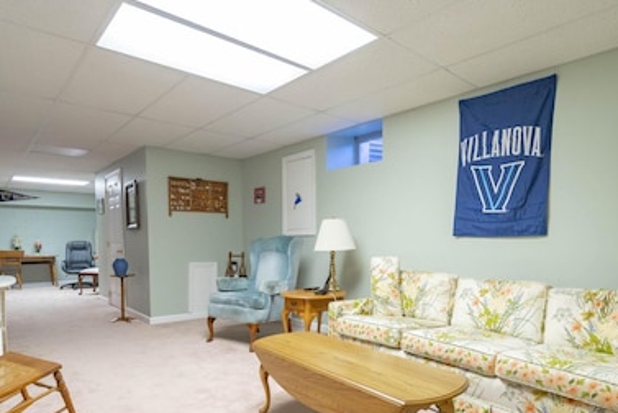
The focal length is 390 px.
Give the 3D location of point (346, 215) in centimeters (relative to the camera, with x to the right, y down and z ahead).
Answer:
(41, 12, 409)

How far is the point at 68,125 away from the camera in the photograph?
4094 millimetres

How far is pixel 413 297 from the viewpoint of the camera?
9.77ft

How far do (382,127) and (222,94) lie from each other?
4.95ft

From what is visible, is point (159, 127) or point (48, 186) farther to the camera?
point (48, 186)

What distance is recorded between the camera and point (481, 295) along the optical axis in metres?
2.59

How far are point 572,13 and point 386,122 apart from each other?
1814 mm

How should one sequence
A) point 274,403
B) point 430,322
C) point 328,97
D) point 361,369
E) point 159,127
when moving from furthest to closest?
1. point 159,127
2. point 328,97
3. point 430,322
4. point 274,403
5. point 361,369

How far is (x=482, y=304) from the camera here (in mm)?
2554

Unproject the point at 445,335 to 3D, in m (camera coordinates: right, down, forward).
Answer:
(0.86, 0.81, 2.31)

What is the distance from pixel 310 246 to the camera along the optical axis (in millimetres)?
4553

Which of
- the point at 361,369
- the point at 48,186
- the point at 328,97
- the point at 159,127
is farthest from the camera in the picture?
the point at 48,186

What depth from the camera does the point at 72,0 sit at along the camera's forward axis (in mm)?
2063

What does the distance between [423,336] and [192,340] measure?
2560 mm

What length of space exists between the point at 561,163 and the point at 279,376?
2.25 meters

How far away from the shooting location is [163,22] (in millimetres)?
2306

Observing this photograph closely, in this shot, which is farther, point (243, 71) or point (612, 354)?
point (243, 71)

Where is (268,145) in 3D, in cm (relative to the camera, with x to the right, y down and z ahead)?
(-47, -70, 488)

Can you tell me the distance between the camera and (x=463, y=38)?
231cm

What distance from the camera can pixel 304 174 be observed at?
465cm

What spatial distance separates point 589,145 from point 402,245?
5.21 ft

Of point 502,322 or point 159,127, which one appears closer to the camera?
point 502,322

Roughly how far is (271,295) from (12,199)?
8.17 m
